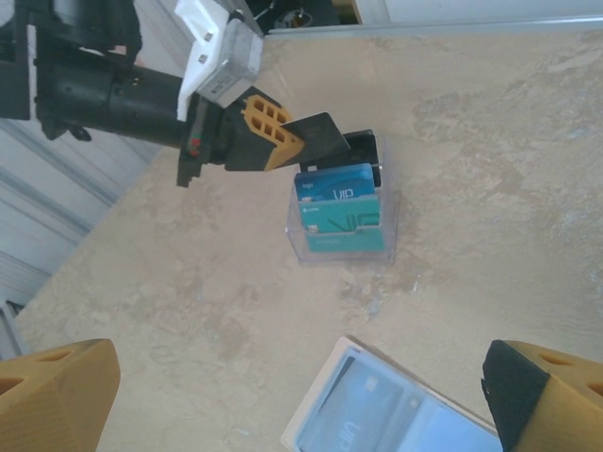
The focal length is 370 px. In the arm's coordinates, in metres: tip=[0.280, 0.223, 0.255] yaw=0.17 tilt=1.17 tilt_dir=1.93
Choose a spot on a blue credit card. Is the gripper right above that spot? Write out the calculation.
Blue credit card: pixel (342, 183)
Where the gripper would land: below the picture
Error right in the picture: about -0.038 m
Error up in the picture: about 0.238 m
Picture right, in the arm's axes = (cos(yaw), sin(yaw)) = (cos(0.17), sin(0.17)) = (0.986, 0.169)
Picture up, in the arm's axes = (-sin(yaw), cos(yaw)) = (-0.169, 0.986)
Move = error right * picture right + error up * picture up = -0.038 * (0.986, 0.169) + 0.238 * (-0.169, 0.986) = (-0.078, 0.228) m
Goal = tip + move = (0.280, 0.223) + (-0.078, 0.228) = (0.202, 0.451) m
Distance to move = sqrt((-0.078)^2 + 0.228^2) = 0.241 m
Lined up (within 0.02 m)? 0.241 >= 0.02, so no
